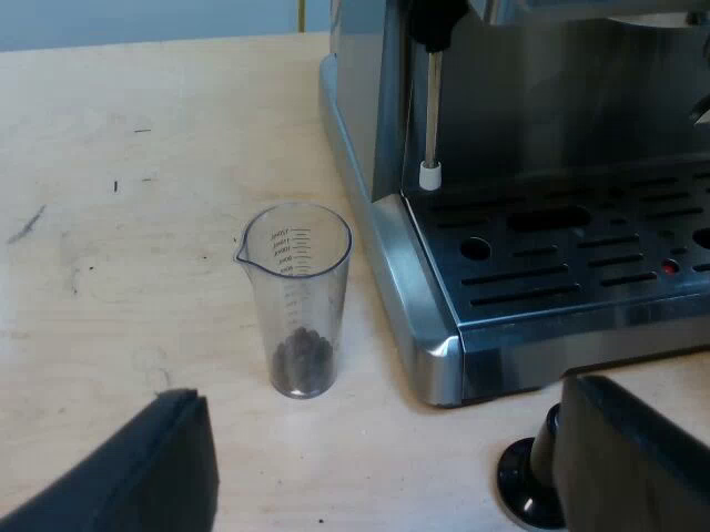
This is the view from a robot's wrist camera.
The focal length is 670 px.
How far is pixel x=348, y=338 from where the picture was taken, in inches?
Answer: Pixel x=348, y=338 sits about 16.9 inches away.
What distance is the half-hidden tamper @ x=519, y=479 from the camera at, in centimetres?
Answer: Roughly 35.4 centimetres.
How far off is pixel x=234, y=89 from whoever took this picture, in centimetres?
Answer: That's 60.4 centimetres.
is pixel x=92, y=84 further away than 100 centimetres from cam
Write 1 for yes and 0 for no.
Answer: 0
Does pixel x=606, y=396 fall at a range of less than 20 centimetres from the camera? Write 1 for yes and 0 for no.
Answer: 1
